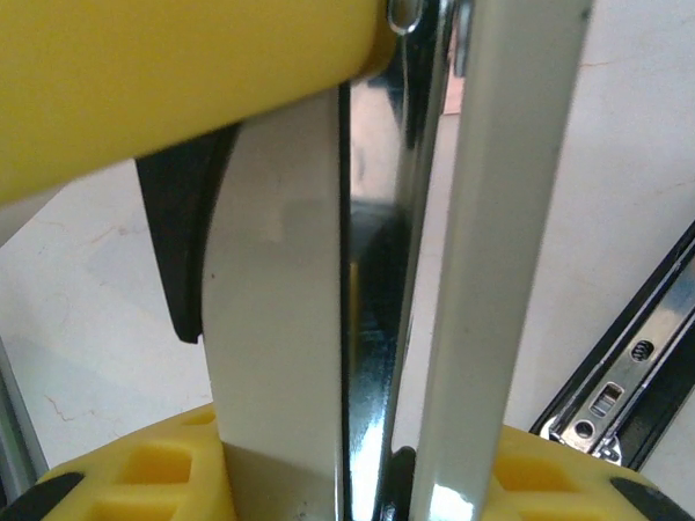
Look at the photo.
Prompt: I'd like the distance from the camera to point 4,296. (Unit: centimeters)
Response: 44.0 cm or so.

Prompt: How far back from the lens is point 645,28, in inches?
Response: Approximately 11.6 in.

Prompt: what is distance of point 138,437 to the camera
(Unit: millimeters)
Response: It's roughly 73 mm from the lens.

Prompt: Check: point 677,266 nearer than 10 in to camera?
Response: yes

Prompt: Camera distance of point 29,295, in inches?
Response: Roughly 16.6 in.

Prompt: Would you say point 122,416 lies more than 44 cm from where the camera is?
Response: no

